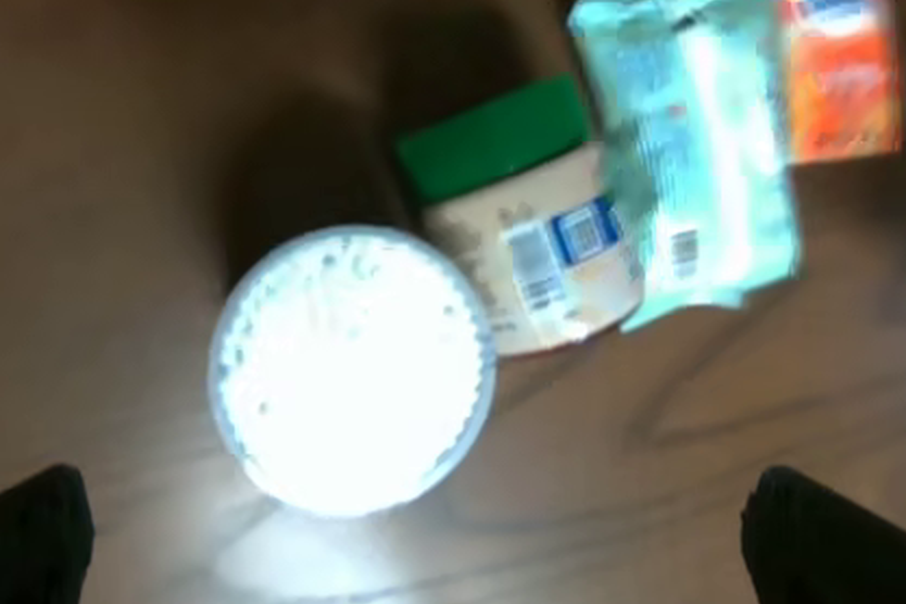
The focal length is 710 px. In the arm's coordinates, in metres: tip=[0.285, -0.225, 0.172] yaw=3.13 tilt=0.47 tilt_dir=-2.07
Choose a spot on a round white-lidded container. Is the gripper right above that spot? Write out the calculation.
Round white-lidded container: pixel (355, 370)
Spot straight below the gripper: (327, 369)
Error right in the picture ≈ 0.008 m
Error up in the picture ≈ -0.001 m
Picture right, in the arm's axes = (cos(yaw), sin(yaw)) = (cos(3.13), sin(3.13)) = (-1.000, 0.012)
Picture up, in the arm's axes = (-sin(yaw), cos(yaw)) = (-0.012, -1.000)
Move = error right * picture right + error up * picture up = 0.008 * (-1.000, 0.012) + (-0.001) * (-0.012, -1.000) = (-0.008, 0.001) m
Target = tip + move = (0.285, -0.225) + (-0.008, 0.001) = (0.277, -0.224) m
Distance to move = sqrt((-0.008)^2 + 0.001^2) = 0.008 m
Lined up (within 0.02 m)? 0.008 < 0.02, so yes
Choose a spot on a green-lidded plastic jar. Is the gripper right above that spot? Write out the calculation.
Green-lidded plastic jar: pixel (529, 220)
Spot straight below the gripper: (327, 369)
Error right in the picture ≈ 0.065 m
Error up in the picture ≈ 0.040 m
Picture right, in the arm's axes = (cos(yaw), sin(yaw)) = (cos(3.13), sin(3.13)) = (-1.000, 0.012)
Picture up, in the arm's axes = (-sin(yaw), cos(yaw)) = (-0.012, -1.000)
Move = error right * picture right + error up * picture up = 0.065 * (-1.000, 0.012) + 0.040 * (-0.012, -1.000) = (-0.065, -0.039) m
Target = tip + move = (0.285, -0.225) + (-0.065, -0.039) = (0.220, -0.264) m
Distance to move = sqrt((-0.065)^2 + (-0.039)^2) = 0.076 m
Lined up (within 0.02 m)? 0.076 >= 0.02, so no
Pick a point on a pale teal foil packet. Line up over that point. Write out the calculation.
Pale teal foil packet: pixel (685, 137)
Spot straight below the gripper: (327, 369)
Error right in the picture ≈ 0.143 m
Error up in the picture ≈ 0.073 m
Picture right, in the arm's axes = (cos(yaw), sin(yaw)) = (cos(3.13), sin(3.13)) = (-1.000, 0.012)
Picture up, in the arm's axes = (-sin(yaw), cos(yaw)) = (-0.012, -1.000)
Move = error right * picture right + error up * picture up = 0.143 * (-1.000, 0.012) + 0.073 * (-0.012, -1.000) = (-0.144, -0.071) m
Target = tip + move = (0.285, -0.225) + (-0.144, -0.071) = (0.141, -0.296) m
Distance to move = sqrt((-0.144)^2 + (-0.071)^2) = 0.161 m
Lined up before moving (within 0.02 m)? 0.161 >= 0.02, so no
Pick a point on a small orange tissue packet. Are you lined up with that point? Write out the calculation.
Small orange tissue packet: pixel (839, 68)
Spot straight below the gripper: (327, 369)
Error right in the picture ≈ 0.207 m
Error up in the picture ≈ 0.102 m
Picture right, in the arm's axes = (cos(yaw), sin(yaw)) = (cos(3.13), sin(3.13)) = (-1.000, 0.012)
Picture up, in the arm's axes = (-sin(yaw), cos(yaw)) = (-0.012, -1.000)
Move = error right * picture right + error up * picture up = 0.207 * (-1.000, 0.012) + 0.102 * (-0.012, -1.000) = (-0.208, -0.100) m
Target = tip + move = (0.285, -0.225) + (-0.208, -0.100) = (0.077, -0.325) m
Distance to move = sqrt((-0.208)^2 + (-0.100)^2) = 0.231 m
Lined up (within 0.02 m)? 0.231 >= 0.02, so no
